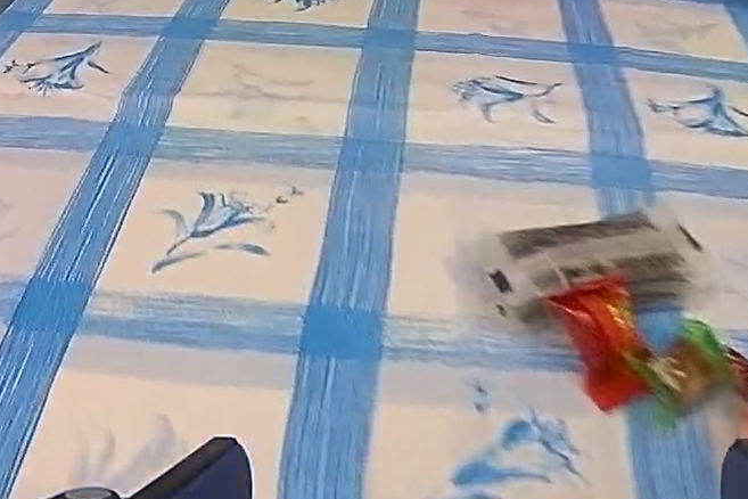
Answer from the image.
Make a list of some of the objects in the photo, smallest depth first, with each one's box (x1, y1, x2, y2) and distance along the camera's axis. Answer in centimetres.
- green candy: [632, 319, 732, 418]; 28.8 cm
- red candy: [548, 277, 650, 411]; 29.3 cm

